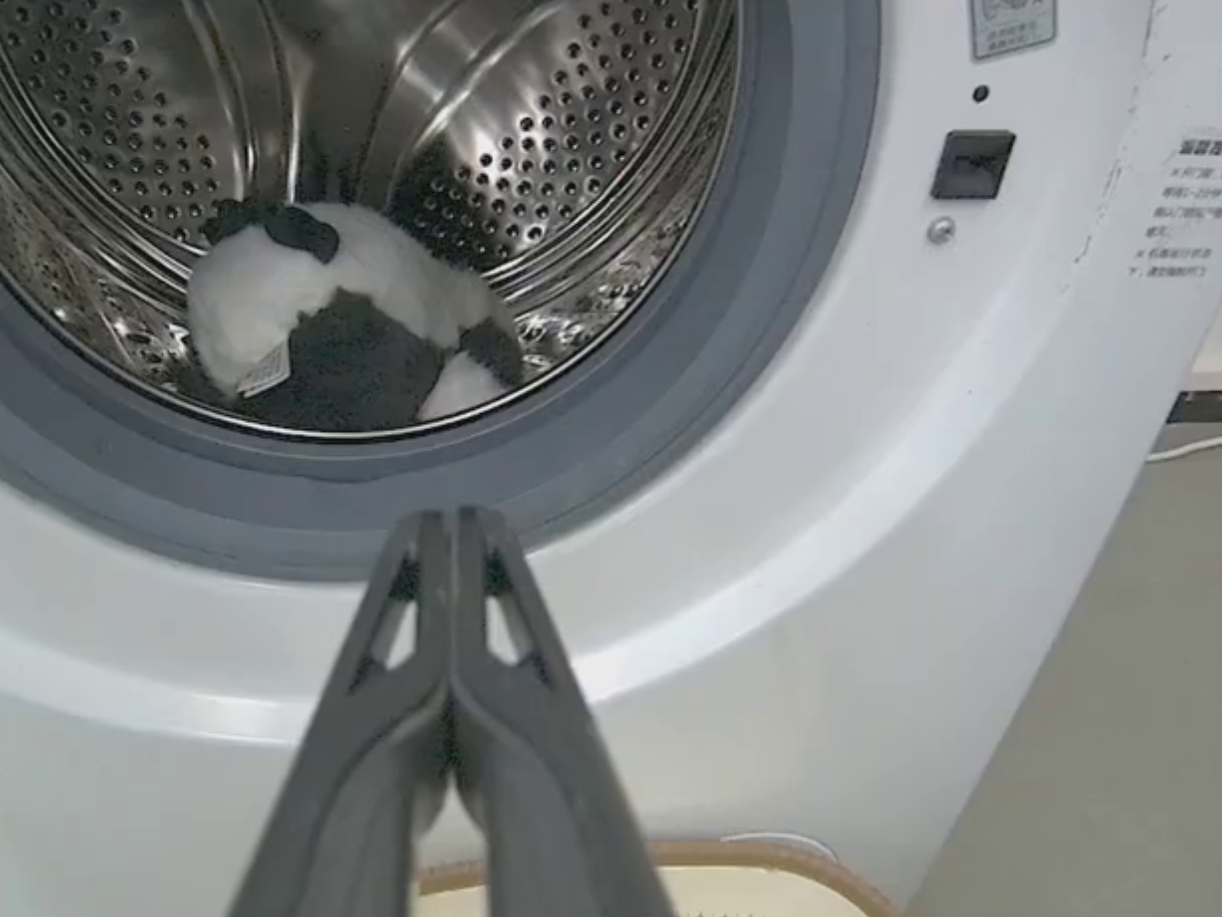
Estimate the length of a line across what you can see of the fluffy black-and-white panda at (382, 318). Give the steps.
Actual size: about 20.0 cm
Endpoints: (187, 315), (508, 321)
Size in the image = sqrt((508 - 187)^2 + (321 - 315)^2) = 321 px
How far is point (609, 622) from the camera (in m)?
0.430
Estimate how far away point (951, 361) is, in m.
0.364
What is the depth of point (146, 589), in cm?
40.8
